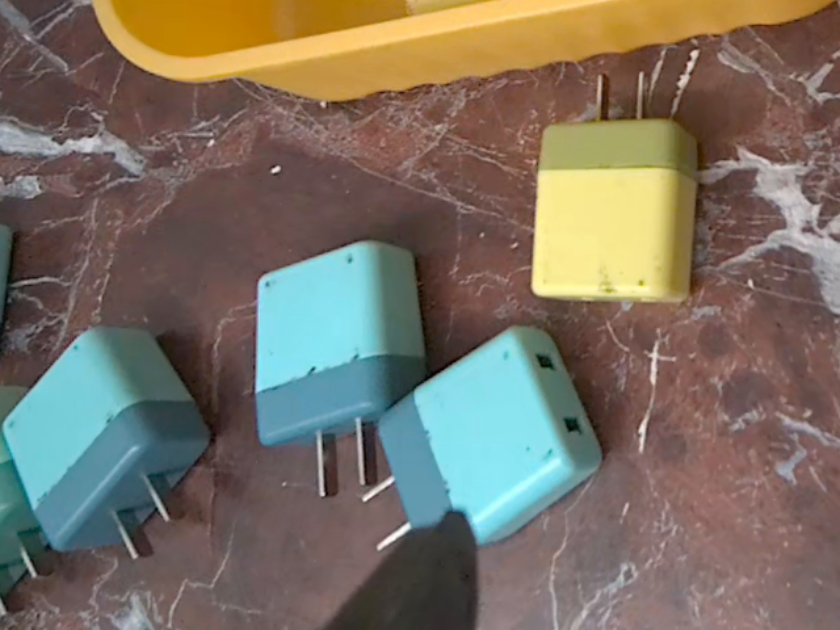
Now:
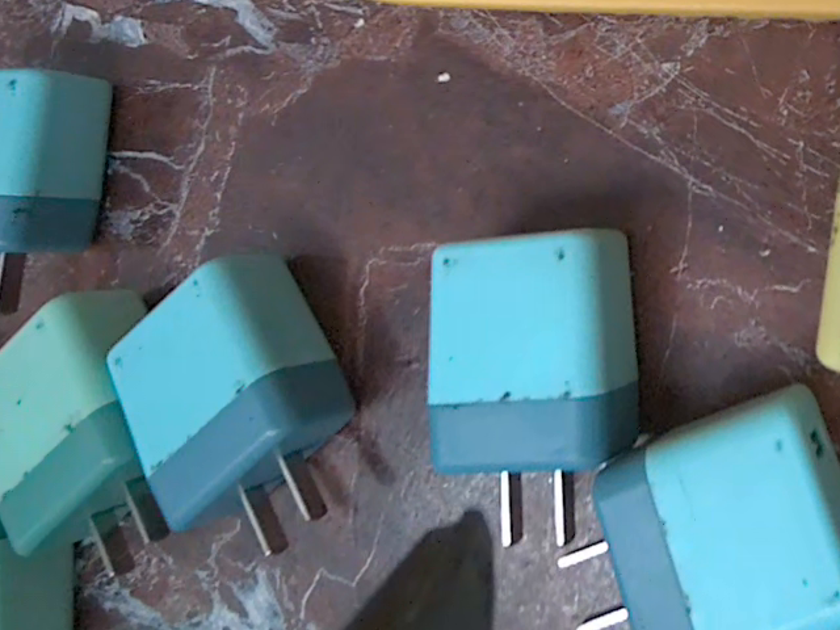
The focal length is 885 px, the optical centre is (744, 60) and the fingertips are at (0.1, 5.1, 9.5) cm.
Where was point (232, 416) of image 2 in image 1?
[103, 443]
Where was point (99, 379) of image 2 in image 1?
out of view
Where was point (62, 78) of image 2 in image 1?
out of view
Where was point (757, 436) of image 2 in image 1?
[491, 352]
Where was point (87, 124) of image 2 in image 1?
out of view
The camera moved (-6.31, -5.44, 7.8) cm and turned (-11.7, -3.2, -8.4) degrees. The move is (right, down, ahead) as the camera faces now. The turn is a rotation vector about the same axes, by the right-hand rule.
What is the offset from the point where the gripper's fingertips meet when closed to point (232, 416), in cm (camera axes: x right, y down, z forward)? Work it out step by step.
Match in image 1: (103, 443)
Lens distortion: small
Without the rotation = (103, 443) rotated by (11.7, 3.2, 8.4) degrees = (174, 151)
Parallax in y = 151 - 416 = -265 px
Pixels from centre = 151 - 60 = 91 px
Depth = (focal length * move down - pixels from centre * move ahead) / parallax = (885 * (-5.44) - 91 * 7.8) / (-265) = (-4814.4 - 709.8) / (-265) = -5524.2 / (-265) = 20.8 cm
Right of the camera ≈ -12.0 cm
Down from the camera ≈ 7.8 cm
Offset = (right, down, depth) - fingertips = (-12.0, 7.8, 20.8) - (0.1, 5.1, 9.5) = (-12.1, 2.7, 11.3) cm
If I closed now, would that point be between the fingertips? no
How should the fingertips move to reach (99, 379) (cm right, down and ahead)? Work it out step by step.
Match in image 1: out of view, so can't triangulate
Estimated depth ≈ 21.7 cm
Right of the camera ≈ -15.8 cm
Down from the camera ≈ 7.3 cm
Offset = (right, down, depth) - fingertips = (-15.8, 7.3, 21.7) - (0.1, 5.1, 9.5) = (-15.9, 2.2, 12.2) cm
If I closed now, would that point be between the fingertips? no
